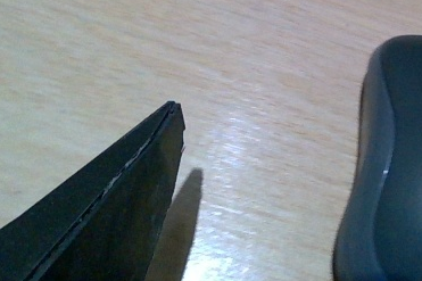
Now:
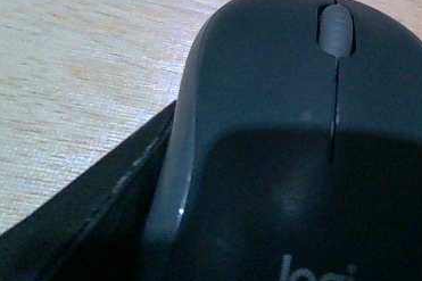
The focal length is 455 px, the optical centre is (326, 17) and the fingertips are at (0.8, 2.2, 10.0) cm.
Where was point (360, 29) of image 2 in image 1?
out of view
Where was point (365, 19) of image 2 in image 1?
out of view
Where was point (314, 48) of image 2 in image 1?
out of view
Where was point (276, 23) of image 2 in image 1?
out of view
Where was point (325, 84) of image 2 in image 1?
out of view
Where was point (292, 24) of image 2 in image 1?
out of view
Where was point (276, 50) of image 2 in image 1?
out of view
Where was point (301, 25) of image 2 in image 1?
out of view
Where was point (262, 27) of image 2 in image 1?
[419, 53]
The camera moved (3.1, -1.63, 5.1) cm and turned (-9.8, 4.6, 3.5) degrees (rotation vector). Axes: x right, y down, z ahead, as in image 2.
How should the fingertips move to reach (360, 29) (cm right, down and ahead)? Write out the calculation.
Match in image 1: out of view, so can't triangulate
Estimated depth ≈ 9.7 cm
Right of the camera = (x - centre x) × depth / focal length = (360 - 326) × 9.7 / 455 = 0.7 cm
Down from the camera = (y - centre y) × depth / focal length = (29 - 17) × 9.7 / 455 = 0.3 cm
From the fingertips = (right, down, depth) - fingertips = (0.7, 0.3, 9.7) - (0.8, 2.2, 10.0) = (-0.1, -1.9, -0.3) cm
Is that point where the fingertips would close? no
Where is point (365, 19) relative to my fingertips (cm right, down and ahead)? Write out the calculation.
Match in image 1: out of view, so can't triangulate
Estimated depth ≈ 10.0 cm
Right of the camera = (x - centre x) × depth / focal length = (365 - 326) × 10.0 / 455 = 0.9 cm
Down from the camera = (y - centre y) × depth / focal length = (19 - 17) × 10.0 / 455 = 0.0 cm
From the fingertips = (right, down, depth) - fingertips = (0.9, 0.0, 10.0) - (0.8, 2.2, 10.0) = (0.1, -2.2, 0.0) cm
Is that point where the fingertips would close? no
